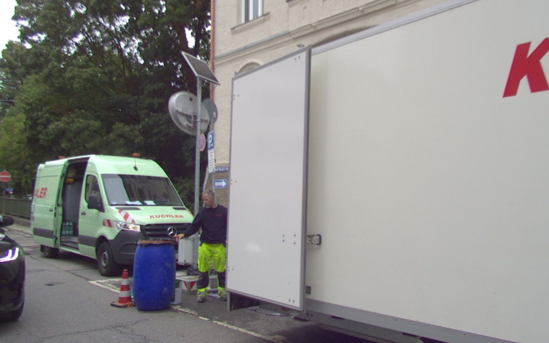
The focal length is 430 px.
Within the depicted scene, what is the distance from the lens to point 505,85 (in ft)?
8.66

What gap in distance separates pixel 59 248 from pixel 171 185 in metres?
3.30

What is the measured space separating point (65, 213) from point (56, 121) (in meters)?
15.5

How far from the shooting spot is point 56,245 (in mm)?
10730

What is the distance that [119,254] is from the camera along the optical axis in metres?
8.24

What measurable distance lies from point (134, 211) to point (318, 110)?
5.93 metres

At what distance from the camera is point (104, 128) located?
85.0 ft

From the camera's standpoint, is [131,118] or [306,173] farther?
[131,118]

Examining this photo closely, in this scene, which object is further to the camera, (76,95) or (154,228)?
(76,95)

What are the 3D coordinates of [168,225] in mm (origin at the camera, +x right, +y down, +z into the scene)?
(-2153, 1073, 8697)

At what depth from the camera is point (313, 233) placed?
364 cm

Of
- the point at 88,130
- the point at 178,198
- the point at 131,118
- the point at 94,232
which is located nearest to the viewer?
the point at 94,232

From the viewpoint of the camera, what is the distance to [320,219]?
12.1ft

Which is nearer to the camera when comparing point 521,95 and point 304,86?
point 521,95

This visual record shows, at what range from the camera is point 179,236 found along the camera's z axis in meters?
7.87

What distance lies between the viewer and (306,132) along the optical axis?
3.66 metres

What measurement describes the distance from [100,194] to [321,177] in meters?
6.65

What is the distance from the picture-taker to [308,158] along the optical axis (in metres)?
3.61

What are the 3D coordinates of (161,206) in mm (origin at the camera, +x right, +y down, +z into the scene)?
(-2497, 752, 9437)

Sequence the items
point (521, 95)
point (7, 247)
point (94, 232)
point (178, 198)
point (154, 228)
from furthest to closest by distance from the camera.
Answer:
point (178, 198) > point (94, 232) > point (154, 228) > point (7, 247) > point (521, 95)

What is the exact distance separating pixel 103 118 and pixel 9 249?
2221cm

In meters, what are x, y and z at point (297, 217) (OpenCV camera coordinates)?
(0.20, 0.38, 3.63)

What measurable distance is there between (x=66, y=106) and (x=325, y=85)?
2593cm
